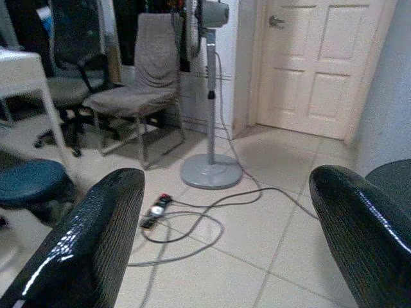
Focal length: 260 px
camera depth of the spot at pixel x=278, y=258 (centimeters) ... 102.4
Euclidean the spot at pixel x=278, y=258–the spot at pixel x=16, y=265 (centimeters) ... 100.3
less depth (the spot at pixel x=385, y=240 vs the spot at pixel x=163, y=205) ... spot at pixel x=385, y=240
the spot at pixel x=16, y=265 camera depth (centimeters) ... 100.2
the spot at pixel x=389, y=281 depth value (centimeters) ... 6.2
the spot at pixel x=94, y=207 depth (from camera) (centimeters) ... 6.9
the spot at pixel x=367, y=252 depth from viewpoint (centimeters) ... 6.8
